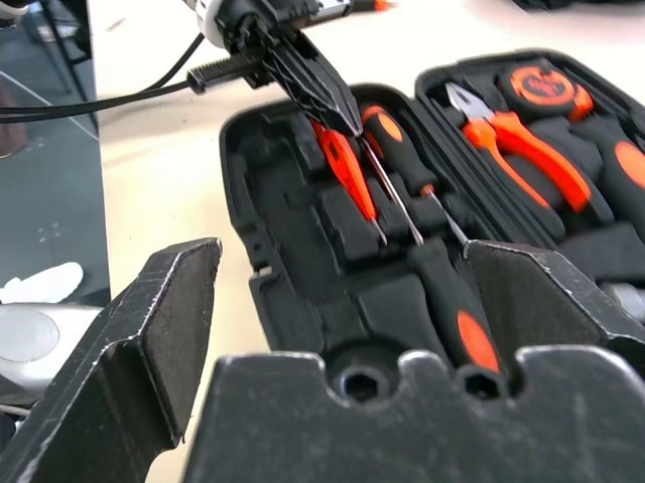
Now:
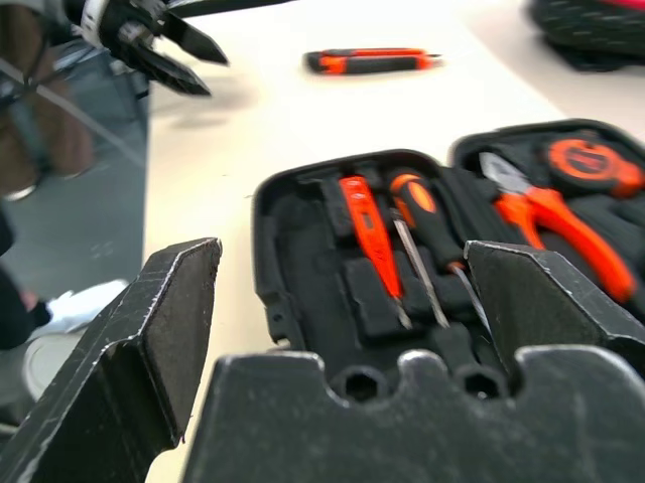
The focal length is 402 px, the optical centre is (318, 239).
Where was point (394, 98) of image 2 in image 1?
[353, 39]
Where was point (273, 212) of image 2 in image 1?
[241, 150]
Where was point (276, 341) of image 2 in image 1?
[258, 270]
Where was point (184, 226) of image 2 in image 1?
[147, 173]
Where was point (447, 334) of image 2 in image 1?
[426, 250]
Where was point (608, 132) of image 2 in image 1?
[560, 60]
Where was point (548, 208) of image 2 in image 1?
[512, 133]
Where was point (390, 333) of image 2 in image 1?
[369, 256]
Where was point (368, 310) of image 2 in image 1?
[346, 235]
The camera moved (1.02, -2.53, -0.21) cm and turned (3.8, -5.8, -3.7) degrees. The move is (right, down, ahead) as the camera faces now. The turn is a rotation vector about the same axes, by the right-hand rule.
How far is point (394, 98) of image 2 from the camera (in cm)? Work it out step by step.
Same point in image 1: (353, 39)
Lens distortion: small
With the camera's turn undone = (353, 39) rotated by (-3.8, 5.8, 3.7) degrees = (405, 72)
Shift in y = 72 - 98 = -26 px
Pixels from centre = 72 - 239 = -167 px
Depth = (focal length * move down - pixels from centre * move ahead) / shift = (402 * (-2.53) - (-167) * (-0.21)) / (-26) = (-1017.06 - 35.07) / (-26) = -1052.13 / (-26) = 40.5 cm
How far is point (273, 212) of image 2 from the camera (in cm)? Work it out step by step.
Same point in image 1: (241, 150)
Lens distortion: small
With the camera's turn undone = (241, 150) rotated by (-3.8, 5.8, 3.7) degrees = (288, 175)
Shift in y = 175 - 212 = -37 px
Pixels from centre = 175 - 239 = -64 px
Depth = (focal length * move down - pixels from centre * move ahead) / shift = (402 * (-2.53) - (-64) * (-0.21)) / (-37) = (-1017.06 - 13.44) / (-37) = -1030.5 / (-37) = 27.9 cm
